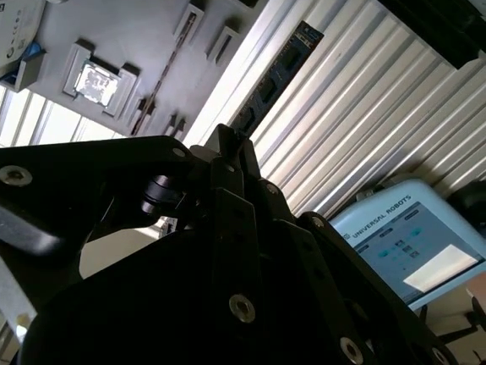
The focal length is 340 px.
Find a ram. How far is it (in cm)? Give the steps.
Location: (279, 77)
Opposite edges: (240, 130), (312, 28)
Size in the image = √((312 − 240)² + (130 − 28)²) = 125 px
Physical size ≈ 5.2 cm
Depth = focal length × physical size / size in the image = 340 × 5.2 / 125 = 14.1 cm
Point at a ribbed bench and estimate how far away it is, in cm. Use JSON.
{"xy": [384, 102], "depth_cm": 35.2}
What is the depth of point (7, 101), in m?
0.352
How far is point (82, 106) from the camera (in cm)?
34.7
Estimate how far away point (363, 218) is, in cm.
38.4
